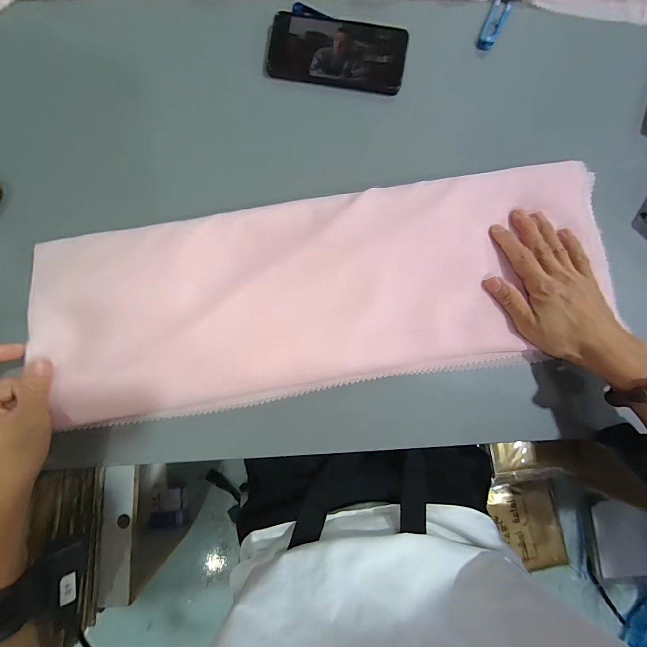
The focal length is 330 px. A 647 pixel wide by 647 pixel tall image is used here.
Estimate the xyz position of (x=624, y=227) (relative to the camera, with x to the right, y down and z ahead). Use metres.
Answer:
(0.367, -0.117, 0.415)

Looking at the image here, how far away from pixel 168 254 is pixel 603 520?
1.356 meters

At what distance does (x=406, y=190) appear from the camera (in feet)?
1.203

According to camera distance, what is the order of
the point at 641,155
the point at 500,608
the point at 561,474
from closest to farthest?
1. the point at 500,608
2. the point at 641,155
3. the point at 561,474

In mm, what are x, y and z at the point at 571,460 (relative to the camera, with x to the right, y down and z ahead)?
(696, 386, 947)

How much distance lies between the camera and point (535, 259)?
371 mm

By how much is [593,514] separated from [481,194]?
1.138 m

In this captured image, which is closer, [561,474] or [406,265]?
[406,265]

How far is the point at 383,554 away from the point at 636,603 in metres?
1.242

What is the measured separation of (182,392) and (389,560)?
0.921 feet

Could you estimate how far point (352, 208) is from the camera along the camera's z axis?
36.1 cm

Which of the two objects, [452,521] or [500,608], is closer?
[500,608]

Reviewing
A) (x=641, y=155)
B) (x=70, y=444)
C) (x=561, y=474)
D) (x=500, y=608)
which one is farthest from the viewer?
(x=561, y=474)

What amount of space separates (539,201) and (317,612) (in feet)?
1.603

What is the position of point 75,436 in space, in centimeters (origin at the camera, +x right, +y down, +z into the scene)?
(-28.2, 12.8, 36.0)

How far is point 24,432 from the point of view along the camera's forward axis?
0.910 feet

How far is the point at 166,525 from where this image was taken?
91.8 cm

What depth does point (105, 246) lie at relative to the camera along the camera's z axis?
0.338 metres

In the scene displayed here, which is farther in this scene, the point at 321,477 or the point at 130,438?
the point at 321,477

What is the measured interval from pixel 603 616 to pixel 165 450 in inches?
53.62

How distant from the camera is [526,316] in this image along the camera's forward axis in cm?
35.5

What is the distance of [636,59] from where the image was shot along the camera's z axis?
1.406 ft

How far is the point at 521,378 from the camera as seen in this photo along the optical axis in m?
0.376
